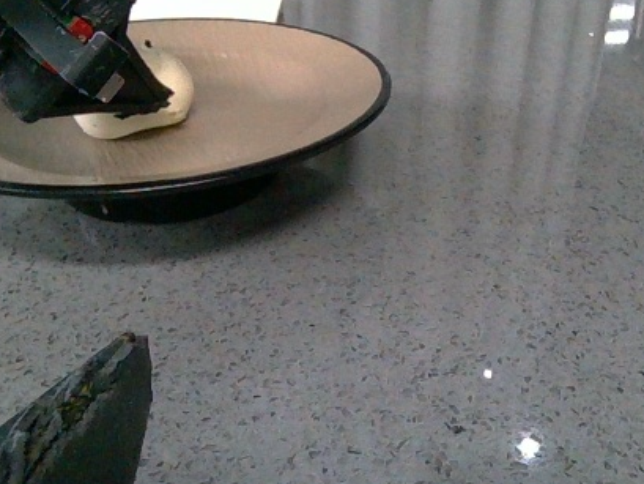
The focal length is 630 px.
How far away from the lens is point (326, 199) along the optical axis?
302mm

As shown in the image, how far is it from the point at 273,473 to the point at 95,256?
133mm

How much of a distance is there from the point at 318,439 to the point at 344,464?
0.011 m

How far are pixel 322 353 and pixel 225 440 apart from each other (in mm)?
45

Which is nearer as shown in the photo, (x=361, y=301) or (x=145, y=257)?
(x=361, y=301)

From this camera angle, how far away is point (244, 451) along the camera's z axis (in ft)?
0.586

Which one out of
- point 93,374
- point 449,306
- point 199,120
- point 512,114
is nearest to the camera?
point 93,374

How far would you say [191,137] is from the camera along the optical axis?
32.5 centimetres

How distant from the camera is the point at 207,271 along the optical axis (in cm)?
25.2

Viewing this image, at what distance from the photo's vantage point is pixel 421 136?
36.4 centimetres

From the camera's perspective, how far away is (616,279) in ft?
0.801

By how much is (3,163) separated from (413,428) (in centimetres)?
20.1

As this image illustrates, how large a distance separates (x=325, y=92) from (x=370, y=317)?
14.9cm

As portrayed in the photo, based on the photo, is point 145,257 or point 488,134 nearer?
point 145,257

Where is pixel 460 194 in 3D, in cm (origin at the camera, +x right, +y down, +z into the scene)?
(6.8, -2.3, 30.5)

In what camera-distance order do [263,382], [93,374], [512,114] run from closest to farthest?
1. [93,374]
2. [263,382]
3. [512,114]

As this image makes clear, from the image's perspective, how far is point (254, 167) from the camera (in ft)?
0.772

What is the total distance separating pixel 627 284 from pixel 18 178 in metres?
0.237

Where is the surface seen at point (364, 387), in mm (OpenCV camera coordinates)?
(13, 45, 198)

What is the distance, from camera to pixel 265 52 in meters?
0.373

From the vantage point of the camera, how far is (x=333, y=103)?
1.032 ft

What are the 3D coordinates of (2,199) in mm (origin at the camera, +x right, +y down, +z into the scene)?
(-154, -21, 304)

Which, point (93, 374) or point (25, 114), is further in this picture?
point (25, 114)
